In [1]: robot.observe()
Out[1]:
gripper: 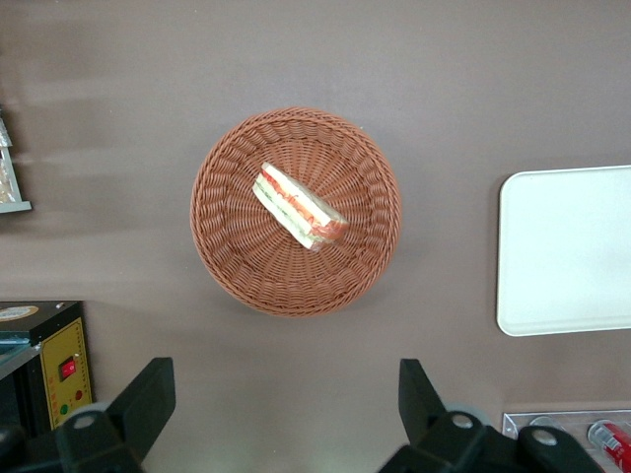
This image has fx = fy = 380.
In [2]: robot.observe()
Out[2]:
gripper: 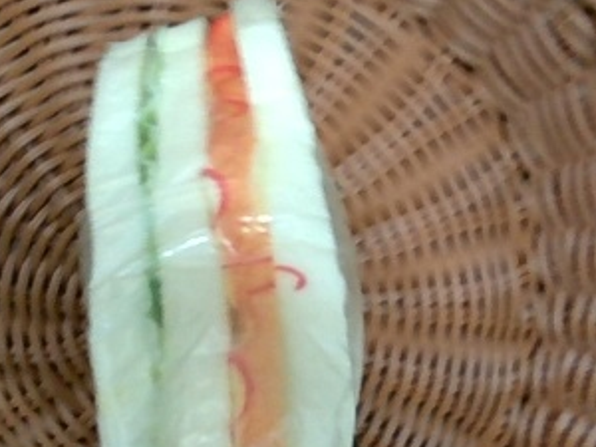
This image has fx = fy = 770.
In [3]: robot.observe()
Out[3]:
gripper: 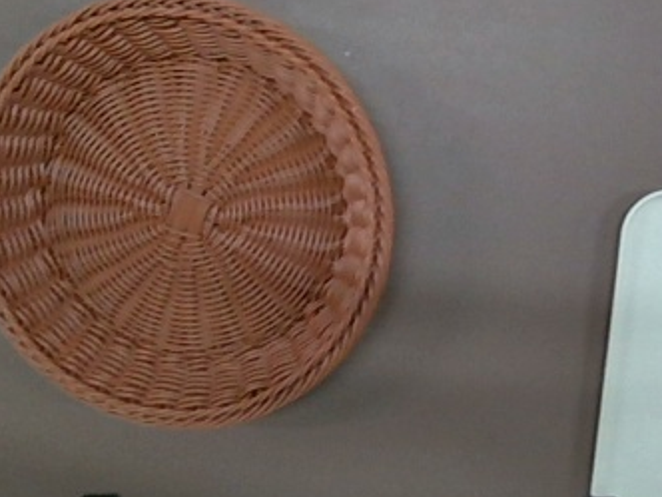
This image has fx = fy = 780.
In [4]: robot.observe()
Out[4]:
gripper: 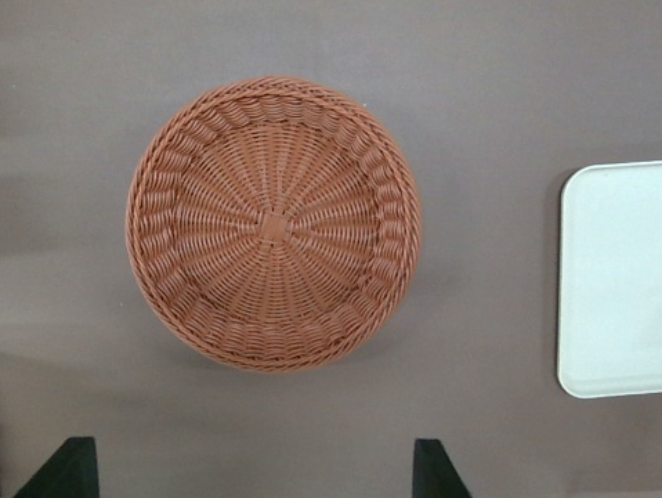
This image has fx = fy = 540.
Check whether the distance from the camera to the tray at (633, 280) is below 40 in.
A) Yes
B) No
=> A
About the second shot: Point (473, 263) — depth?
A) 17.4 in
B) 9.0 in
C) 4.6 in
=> B
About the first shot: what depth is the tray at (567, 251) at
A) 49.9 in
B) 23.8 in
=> B
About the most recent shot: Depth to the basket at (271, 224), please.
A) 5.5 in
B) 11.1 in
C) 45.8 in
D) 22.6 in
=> D
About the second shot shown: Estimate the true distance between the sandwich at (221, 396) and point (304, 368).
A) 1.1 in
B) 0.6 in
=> B
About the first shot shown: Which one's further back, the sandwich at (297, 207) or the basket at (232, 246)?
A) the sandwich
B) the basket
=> B
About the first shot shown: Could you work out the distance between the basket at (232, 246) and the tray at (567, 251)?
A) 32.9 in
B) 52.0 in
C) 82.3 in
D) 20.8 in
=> D
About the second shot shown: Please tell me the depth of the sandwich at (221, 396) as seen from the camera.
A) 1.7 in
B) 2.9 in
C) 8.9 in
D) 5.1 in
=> D
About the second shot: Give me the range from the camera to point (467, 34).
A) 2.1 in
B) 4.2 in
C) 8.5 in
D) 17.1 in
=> C
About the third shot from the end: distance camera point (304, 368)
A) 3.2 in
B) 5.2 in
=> B
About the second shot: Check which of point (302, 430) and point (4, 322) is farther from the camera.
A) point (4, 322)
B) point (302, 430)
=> A
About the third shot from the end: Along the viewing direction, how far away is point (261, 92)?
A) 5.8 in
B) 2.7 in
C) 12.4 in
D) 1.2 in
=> A
